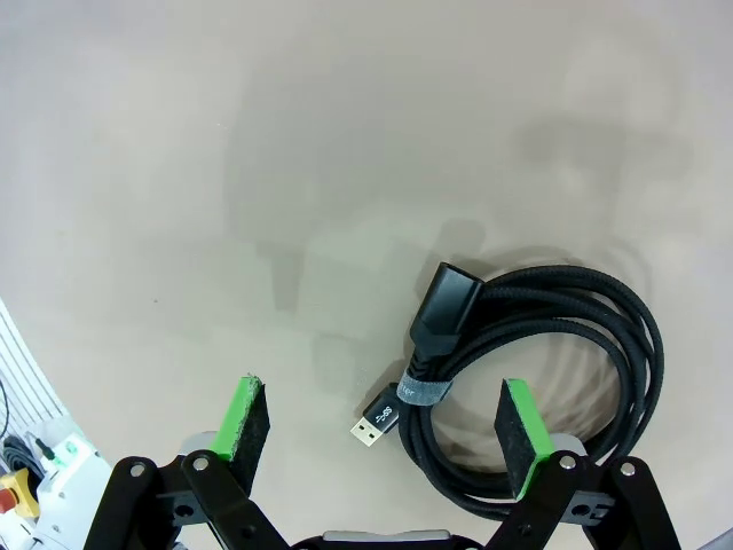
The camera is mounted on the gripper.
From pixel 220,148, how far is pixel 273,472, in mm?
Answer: 169 millimetres
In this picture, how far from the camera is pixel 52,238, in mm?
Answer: 169 millimetres
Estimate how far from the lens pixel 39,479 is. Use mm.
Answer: 456 millimetres
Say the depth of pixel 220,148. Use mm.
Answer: 150 millimetres
